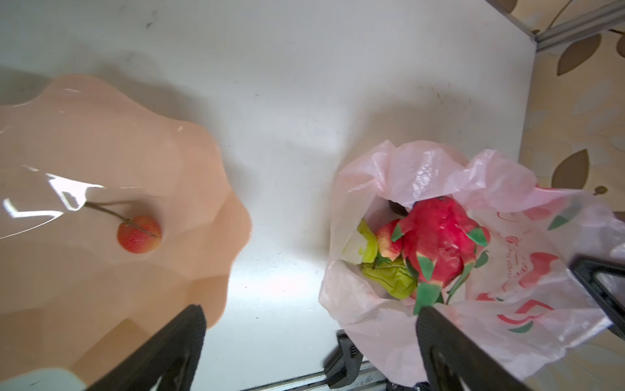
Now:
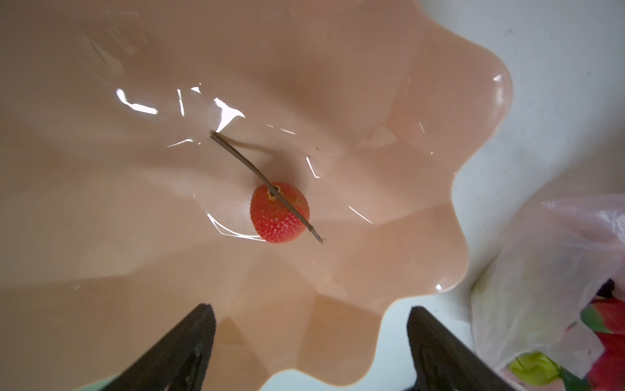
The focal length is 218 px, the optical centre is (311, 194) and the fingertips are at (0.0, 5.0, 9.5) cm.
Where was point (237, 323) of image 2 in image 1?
[134, 319]
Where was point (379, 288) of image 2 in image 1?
[222, 259]
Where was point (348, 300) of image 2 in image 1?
[209, 275]
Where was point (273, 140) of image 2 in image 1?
[128, 195]
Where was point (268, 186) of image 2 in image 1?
[125, 221]
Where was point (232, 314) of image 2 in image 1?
[129, 315]
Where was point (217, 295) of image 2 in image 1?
[115, 305]
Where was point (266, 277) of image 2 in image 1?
[149, 281]
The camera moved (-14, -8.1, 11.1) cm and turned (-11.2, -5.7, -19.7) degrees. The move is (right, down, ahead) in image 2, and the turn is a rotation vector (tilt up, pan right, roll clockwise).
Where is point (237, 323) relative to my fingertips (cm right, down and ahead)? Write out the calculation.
Match in image 1: (134, 319)
Lens distortion: small
Corrected for the turn = (134, 319) rotated by (11.2, 5.7, 19.7) degrees = (156, 209)
Disparity in y = 209 - 323 = -114 px
Pixels from centre = 209 - 194 = 15 px
Depth = (focal length × move down - pixels from centre × move ahead) / disparity = (218 × (-8.1) - 15 × 11.1) / (-114) = (-1765.8 - 166.5) / (-114) = -1932.3 / (-114) = 16.9 cm
Right of the camera ≈ -5.7 cm
Down from the camera ≈ 9.3 cm
Offset = (right, down, depth) - fingertips = (-5.7, 9.3, 16.9) - (0.0, 5.0, 9.5) = (-5.7, 4.3, 7.4) cm
Between the fingers? no
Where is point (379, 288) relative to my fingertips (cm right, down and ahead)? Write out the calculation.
Match in image 1: (222, 259)
Lens distortion: small
Corrected for the turn = (222, 259) rotated by (11.2, 5.7, 19.7) degrees = (239, 186)
Disparity in x = 239 - 379 = -140 px
Pixels from centre = 239 - 311 = -72 px
Depth = (focal length × move right - pixels from centre × move ahead) / disparity = (218 × (-14) - (-72) × 11.1) / (-140) = (-3052 - (-799.2)) / (-140) = -2252.8 / (-140) = 16.1 cm
Right of the camera ≈ 5.0 cm
Down from the camera ≈ 6.5 cm
Offset = (right, down, depth) - fingertips = (5.0, 6.5, 16.1) - (0.0, 5.0, 9.5) = (5.0, 1.5, 6.6) cm
Between the fingers? no
